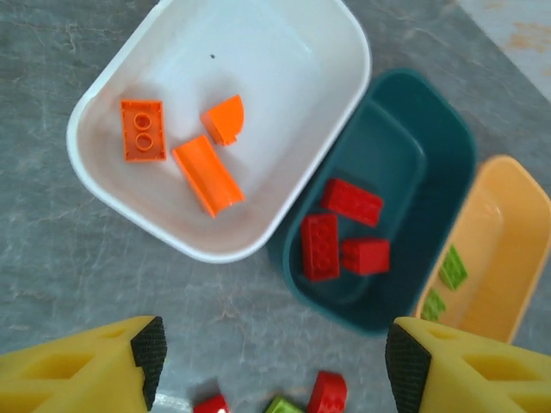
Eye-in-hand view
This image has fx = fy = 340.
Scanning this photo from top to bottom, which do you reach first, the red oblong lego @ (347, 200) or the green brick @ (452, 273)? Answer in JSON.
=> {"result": "the red oblong lego"}
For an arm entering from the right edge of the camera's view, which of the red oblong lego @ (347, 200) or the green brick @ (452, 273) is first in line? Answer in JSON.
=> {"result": "the green brick"}
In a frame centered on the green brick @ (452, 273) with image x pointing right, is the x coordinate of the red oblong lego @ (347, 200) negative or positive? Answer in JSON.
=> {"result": "negative"}
